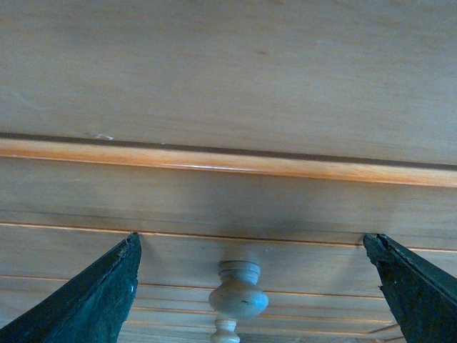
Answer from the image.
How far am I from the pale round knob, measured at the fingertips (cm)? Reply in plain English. Straight-line range from the fingertips to the pale round knob: 2.8 cm.
